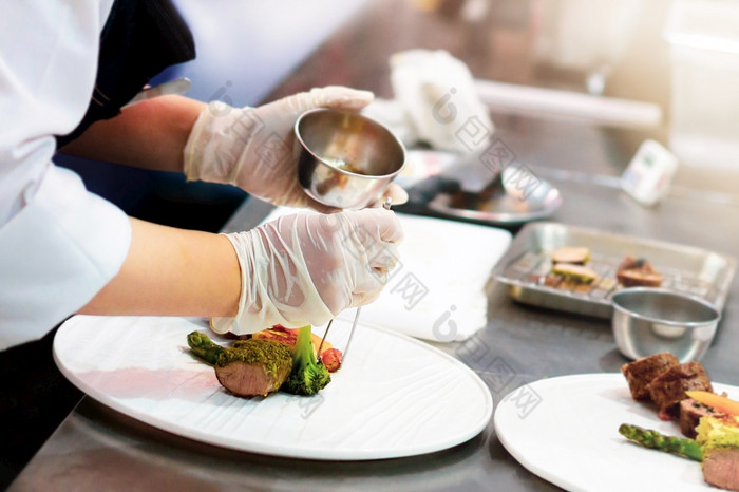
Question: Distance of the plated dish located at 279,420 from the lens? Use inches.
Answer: Roughly 32.3 inches from the viewpoint.

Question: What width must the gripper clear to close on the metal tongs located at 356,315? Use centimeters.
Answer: Just about 2.0 centimeters.

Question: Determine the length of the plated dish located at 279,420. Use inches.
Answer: 11.3 inches or so.

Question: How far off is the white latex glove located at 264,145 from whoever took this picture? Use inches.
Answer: Roughly 40.0 inches from the viewpoint.

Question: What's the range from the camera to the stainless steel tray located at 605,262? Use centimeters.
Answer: Roughly 114.3 centimeters.

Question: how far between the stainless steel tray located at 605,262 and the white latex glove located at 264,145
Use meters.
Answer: I'd say 0.333 meters.

